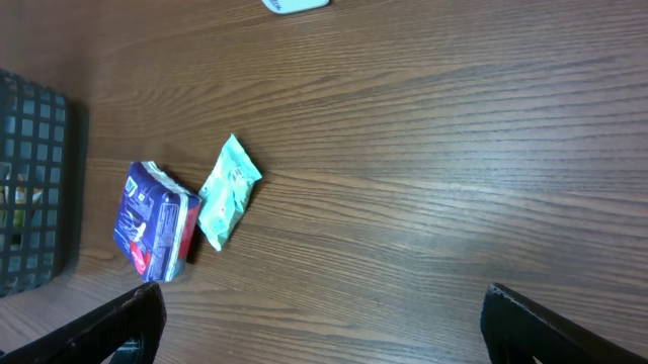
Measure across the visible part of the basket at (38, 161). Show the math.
True span ≈ 33.3 cm
Edge pixels: (42, 86), (42, 284)
Apparent span = 284 − 86 = 198 px
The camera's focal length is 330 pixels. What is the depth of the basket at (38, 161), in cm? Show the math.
Distance = focal length × true span ÷ apparent span = 330 × 33.3 ÷ 198 = 55.5 cm
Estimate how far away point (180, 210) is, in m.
0.410
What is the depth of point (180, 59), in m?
0.520
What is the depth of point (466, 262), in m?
0.315
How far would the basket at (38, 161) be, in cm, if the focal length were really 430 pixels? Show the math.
Distance = focal length × true span ÷ apparent span = 430 × 33.3 ÷ 198 = 72.3 cm
